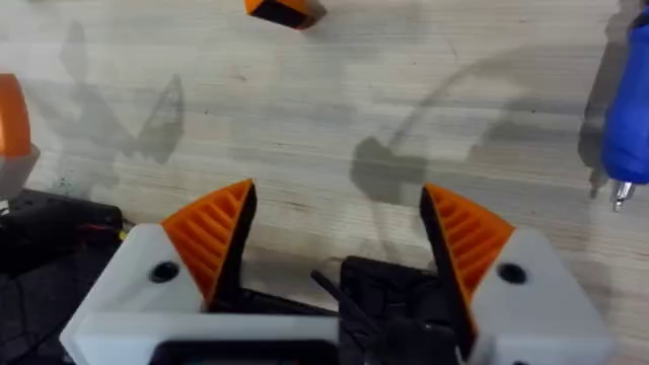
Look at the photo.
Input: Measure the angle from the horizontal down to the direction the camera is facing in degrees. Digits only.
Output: 65
